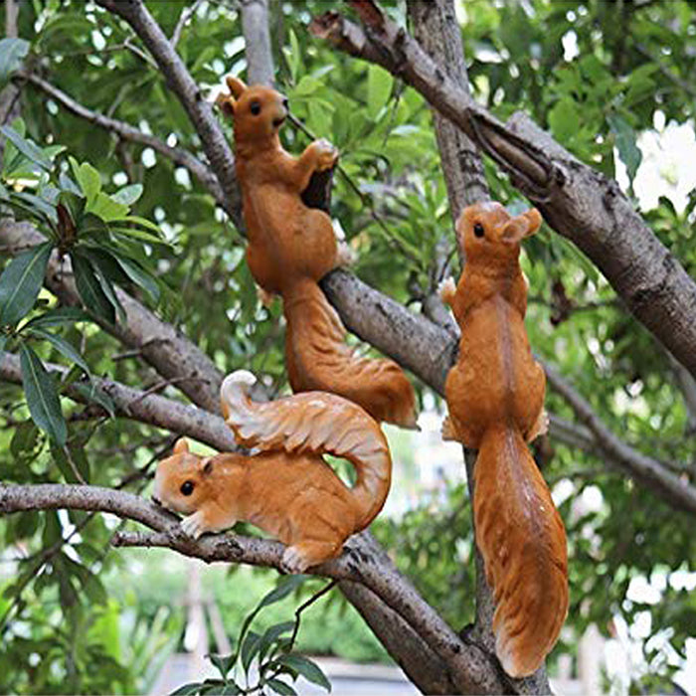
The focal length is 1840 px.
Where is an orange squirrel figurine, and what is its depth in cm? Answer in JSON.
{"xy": [505, 434], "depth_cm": 123.0}
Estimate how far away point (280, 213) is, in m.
1.35
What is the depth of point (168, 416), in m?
1.41
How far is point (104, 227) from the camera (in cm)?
124.6
